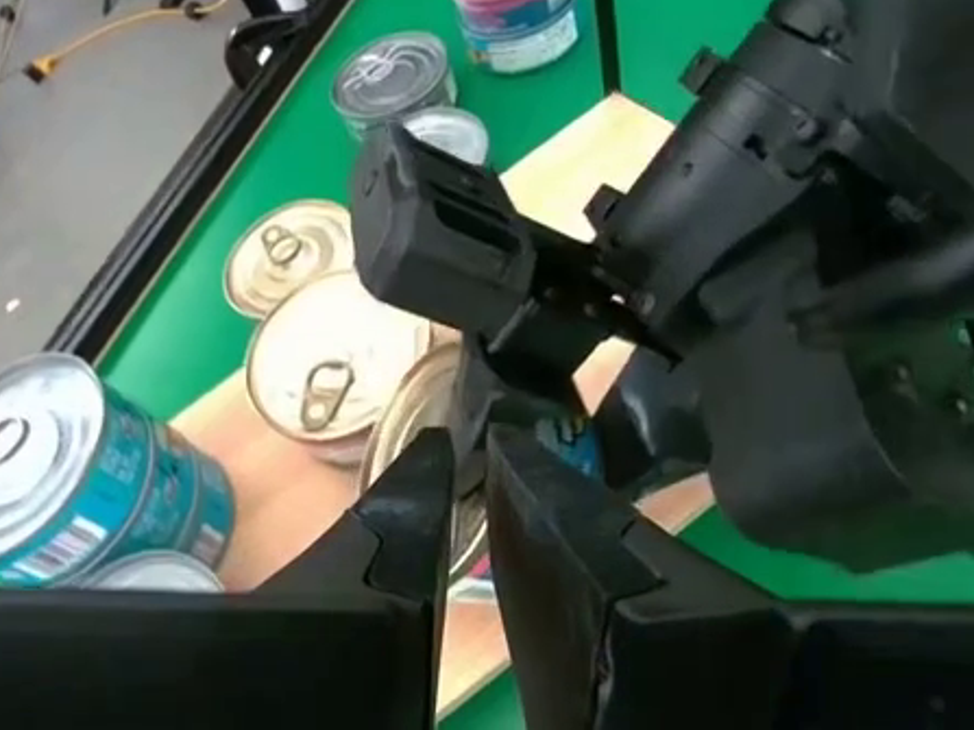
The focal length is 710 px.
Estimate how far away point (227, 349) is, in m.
0.447
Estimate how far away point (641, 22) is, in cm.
47.1
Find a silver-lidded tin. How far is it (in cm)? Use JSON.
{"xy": [393, 79], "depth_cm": 49.9}
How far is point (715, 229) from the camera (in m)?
0.152
